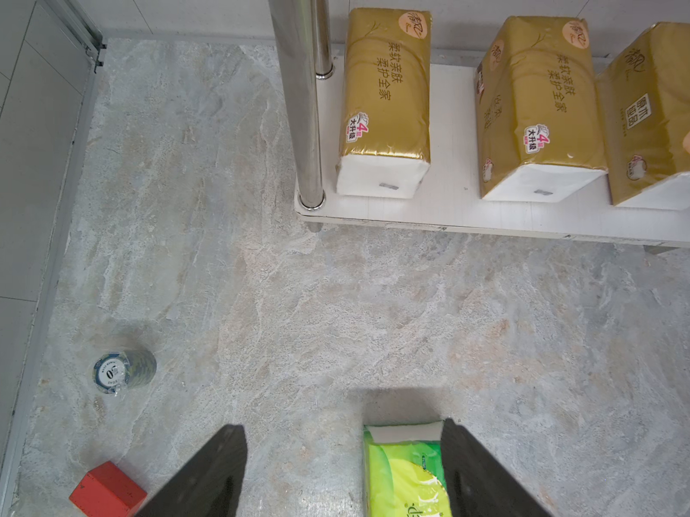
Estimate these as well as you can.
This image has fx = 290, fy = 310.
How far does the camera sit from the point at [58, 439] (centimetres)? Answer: 31
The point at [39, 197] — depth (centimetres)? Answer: 38
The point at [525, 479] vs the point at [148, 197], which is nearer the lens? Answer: point at [525, 479]
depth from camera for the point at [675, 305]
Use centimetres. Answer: 37
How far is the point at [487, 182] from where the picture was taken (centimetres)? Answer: 31
